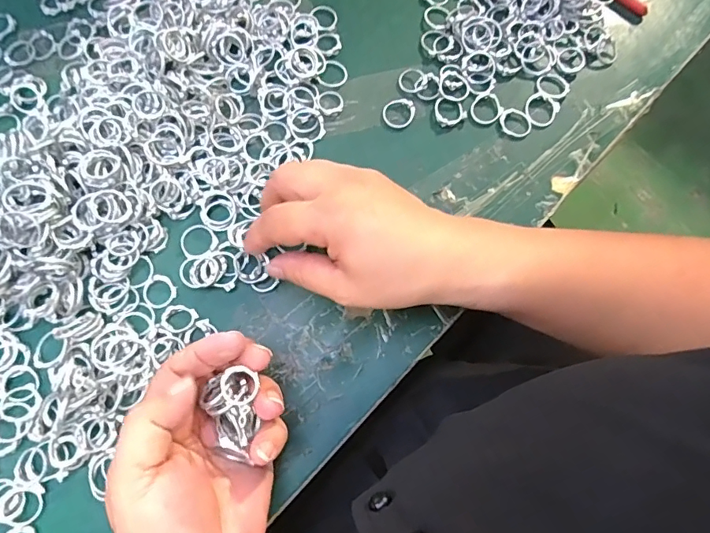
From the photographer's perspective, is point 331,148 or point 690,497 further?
point 331,148

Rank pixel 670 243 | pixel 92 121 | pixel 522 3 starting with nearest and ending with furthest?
pixel 670 243, pixel 92 121, pixel 522 3

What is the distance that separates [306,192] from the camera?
258mm

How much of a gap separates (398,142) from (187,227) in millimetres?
157

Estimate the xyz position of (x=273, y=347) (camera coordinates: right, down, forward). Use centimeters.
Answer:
(-5.0, 5.0, 29.6)

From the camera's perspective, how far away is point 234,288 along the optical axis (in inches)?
11.89

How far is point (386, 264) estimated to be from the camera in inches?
9.43

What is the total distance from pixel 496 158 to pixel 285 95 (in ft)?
0.510

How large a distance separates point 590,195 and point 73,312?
114.5 cm

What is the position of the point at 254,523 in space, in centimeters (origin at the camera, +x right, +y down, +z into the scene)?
(-4.9, 12.5, 23.2)

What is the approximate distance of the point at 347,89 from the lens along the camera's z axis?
0.349 metres

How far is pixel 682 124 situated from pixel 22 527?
1.444 m

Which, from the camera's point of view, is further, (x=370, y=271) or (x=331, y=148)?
(x=331, y=148)

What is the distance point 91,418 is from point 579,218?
1128 millimetres

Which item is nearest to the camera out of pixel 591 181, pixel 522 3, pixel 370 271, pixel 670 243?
pixel 370 271

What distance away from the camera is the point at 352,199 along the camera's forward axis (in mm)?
240

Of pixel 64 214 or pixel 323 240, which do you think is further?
pixel 64 214

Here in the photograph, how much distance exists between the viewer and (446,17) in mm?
364

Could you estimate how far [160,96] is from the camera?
318 millimetres

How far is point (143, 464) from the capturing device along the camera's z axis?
0.661ft

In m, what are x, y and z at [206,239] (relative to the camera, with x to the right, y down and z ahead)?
(-0.097, -0.018, 0.312)

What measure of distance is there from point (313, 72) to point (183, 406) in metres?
0.244

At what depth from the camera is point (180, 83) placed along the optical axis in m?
0.322
